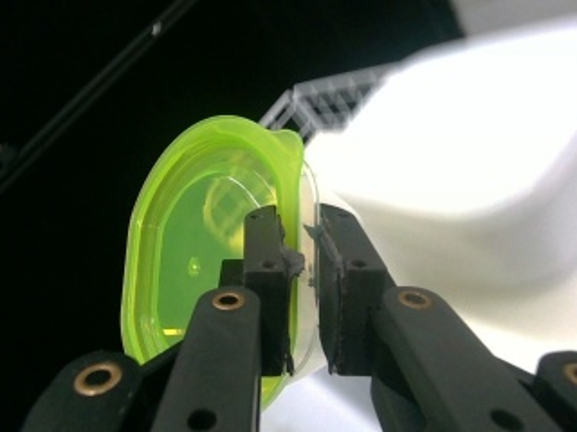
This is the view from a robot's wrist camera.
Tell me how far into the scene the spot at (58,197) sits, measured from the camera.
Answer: 91.0 cm
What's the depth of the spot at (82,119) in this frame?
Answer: 87.8 cm
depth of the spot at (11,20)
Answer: 79.1 cm
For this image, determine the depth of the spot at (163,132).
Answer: 95.6 cm
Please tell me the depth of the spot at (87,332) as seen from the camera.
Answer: 103.7 cm
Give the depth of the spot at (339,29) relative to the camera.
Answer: 99.7 cm
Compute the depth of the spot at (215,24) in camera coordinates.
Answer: 93.2 cm
